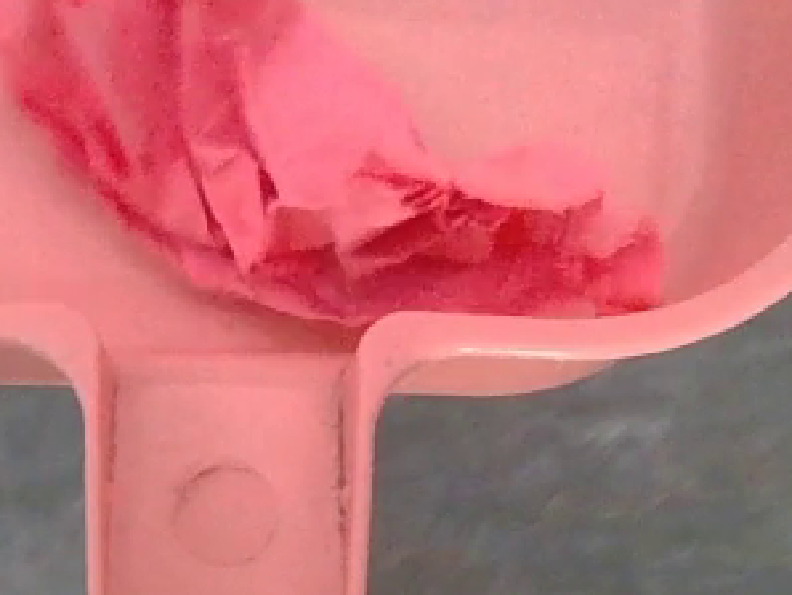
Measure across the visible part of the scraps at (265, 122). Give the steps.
Physical size: about 3.5 cm
Edge pixels: (177, 262), (325, 28)
Apparent size = sqrt((325 - 177)^2 + (262 - 28)^2) = 277 px
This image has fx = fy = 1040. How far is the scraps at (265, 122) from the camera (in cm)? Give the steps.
Distance = focal length * physical size / apparent size = 1040 * 3.5 / 277 = 13.1 cm
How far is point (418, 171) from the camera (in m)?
0.127
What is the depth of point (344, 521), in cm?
9.1
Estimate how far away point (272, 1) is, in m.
0.130
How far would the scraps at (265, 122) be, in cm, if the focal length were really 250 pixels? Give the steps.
Distance = focal length * physical size / apparent size = 250 * 3.5 / 277 = 3.2 cm
